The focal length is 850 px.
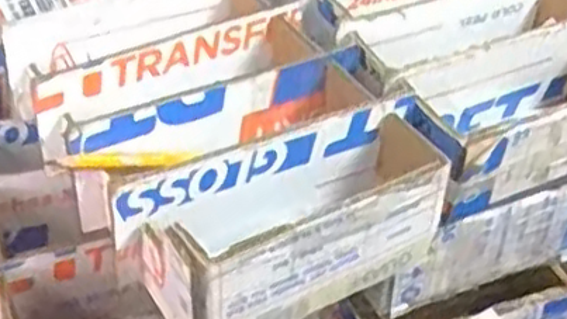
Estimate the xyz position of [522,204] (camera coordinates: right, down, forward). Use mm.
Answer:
(156, 29, 557)

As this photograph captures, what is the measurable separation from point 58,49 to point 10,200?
0.344 feet

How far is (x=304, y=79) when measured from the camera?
20.99 inches

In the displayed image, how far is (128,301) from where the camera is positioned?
55.9 cm

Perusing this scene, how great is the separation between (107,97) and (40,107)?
4.3 centimetres

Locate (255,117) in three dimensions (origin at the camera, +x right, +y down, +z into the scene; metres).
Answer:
(-0.017, -0.026, 0.523)

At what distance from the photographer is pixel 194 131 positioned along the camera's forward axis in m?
0.509

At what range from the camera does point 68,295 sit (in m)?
0.536

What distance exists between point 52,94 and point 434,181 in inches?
9.19

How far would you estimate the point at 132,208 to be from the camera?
43.6 cm

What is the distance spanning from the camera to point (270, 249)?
1.346 feet

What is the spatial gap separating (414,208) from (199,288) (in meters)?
0.129

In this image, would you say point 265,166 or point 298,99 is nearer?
point 265,166

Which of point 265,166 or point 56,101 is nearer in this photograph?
point 265,166

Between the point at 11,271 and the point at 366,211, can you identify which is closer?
the point at 366,211

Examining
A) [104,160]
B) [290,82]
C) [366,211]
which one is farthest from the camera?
[290,82]

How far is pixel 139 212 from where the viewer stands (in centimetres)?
44.0

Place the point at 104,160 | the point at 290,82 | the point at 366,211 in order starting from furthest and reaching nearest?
1. the point at 290,82
2. the point at 104,160
3. the point at 366,211

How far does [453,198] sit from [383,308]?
0.106 m

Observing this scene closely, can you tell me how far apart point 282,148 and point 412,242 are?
91 millimetres

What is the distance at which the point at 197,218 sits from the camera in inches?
18.45

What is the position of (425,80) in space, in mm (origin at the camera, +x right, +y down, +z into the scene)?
(88, -49, 525)

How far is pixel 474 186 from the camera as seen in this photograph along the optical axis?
511 mm
